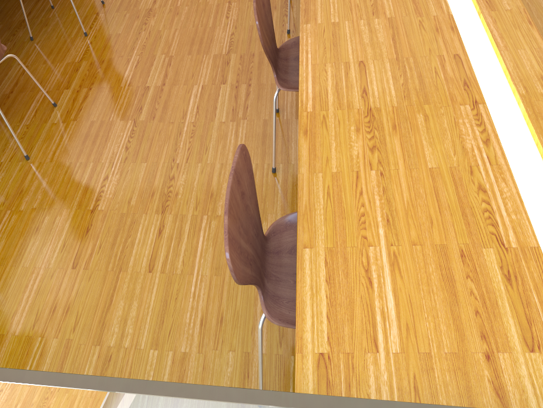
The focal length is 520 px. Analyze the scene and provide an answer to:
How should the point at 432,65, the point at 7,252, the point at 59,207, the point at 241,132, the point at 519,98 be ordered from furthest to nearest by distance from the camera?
1. the point at 241,132
2. the point at 59,207
3. the point at 7,252
4. the point at 432,65
5. the point at 519,98

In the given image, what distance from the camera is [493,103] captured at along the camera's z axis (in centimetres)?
148

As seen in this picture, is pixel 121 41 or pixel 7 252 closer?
pixel 7 252

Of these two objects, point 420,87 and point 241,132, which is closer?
point 420,87

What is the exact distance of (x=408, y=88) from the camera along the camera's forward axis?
1532 millimetres

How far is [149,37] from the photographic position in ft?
10.2

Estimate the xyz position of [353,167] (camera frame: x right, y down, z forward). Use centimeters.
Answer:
(21, -9, 134)

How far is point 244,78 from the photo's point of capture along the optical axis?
2.71 metres

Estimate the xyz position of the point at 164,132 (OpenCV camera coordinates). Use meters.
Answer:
(-0.52, -0.35, 2.49)

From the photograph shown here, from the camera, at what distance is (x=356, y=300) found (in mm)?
1079

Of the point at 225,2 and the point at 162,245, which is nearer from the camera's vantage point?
the point at 162,245

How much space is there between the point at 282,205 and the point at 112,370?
88 cm

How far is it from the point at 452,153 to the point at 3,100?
97.6 inches

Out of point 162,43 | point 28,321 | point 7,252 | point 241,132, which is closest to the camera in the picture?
point 28,321

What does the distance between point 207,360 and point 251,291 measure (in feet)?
0.95

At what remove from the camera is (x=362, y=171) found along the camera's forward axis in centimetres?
133

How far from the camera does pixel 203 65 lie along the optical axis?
2836mm

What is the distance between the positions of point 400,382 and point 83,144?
6.60ft

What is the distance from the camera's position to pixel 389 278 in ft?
3.63

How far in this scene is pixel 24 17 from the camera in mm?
3473

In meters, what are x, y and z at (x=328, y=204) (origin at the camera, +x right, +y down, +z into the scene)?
(0.14, 0.00, 1.26)

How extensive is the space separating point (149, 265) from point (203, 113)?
91cm

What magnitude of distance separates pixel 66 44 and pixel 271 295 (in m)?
2.51
